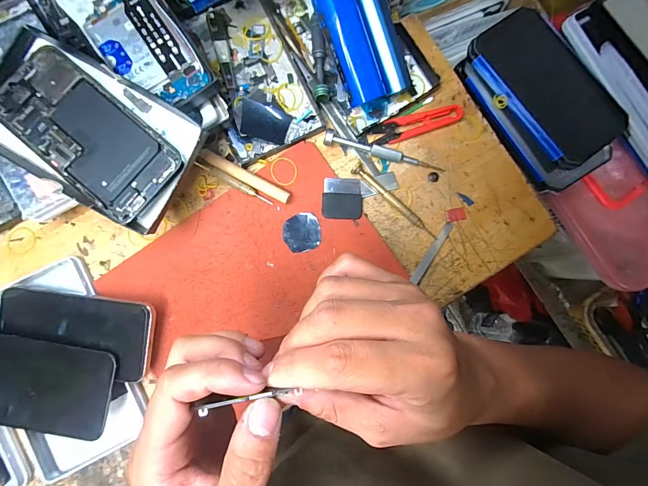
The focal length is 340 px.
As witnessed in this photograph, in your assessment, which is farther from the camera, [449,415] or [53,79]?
[53,79]

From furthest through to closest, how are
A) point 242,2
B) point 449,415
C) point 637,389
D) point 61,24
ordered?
1. point 242,2
2. point 61,24
3. point 637,389
4. point 449,415

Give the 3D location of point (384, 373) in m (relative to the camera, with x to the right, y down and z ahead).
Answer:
(0.027, 0.059, 0.154)

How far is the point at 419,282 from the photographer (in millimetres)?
342

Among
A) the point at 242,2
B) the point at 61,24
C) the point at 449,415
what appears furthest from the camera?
the point at 242,2

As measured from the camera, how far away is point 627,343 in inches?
17.73

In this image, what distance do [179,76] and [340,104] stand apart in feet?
0.51

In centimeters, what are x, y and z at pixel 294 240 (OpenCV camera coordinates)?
(-3.0, -0.2, 33.9)

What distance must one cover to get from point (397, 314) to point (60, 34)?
376 millimetres

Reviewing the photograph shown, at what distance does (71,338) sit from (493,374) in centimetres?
34.8

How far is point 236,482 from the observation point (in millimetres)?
156

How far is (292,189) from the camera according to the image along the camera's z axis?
344 mm

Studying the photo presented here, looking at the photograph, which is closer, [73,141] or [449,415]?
[449,415]

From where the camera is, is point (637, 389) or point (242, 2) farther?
point (242, 2)

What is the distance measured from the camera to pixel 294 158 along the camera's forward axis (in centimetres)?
34.5

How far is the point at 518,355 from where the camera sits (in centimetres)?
24.0

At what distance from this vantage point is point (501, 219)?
352mm

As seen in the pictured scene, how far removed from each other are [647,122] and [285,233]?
1.256 feet

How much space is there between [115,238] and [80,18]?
0.20m

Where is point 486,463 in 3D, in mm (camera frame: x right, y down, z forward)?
(122, 166, 254)

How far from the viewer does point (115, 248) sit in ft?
1.11

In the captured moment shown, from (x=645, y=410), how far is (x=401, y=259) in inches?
8.66

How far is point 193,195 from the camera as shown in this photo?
1.135 feet
